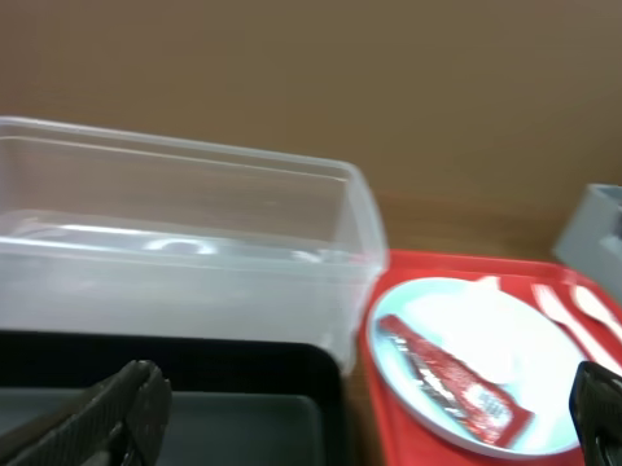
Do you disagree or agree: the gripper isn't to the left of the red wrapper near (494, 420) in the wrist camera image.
disagree
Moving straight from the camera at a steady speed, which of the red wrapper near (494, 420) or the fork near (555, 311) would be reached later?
the fork
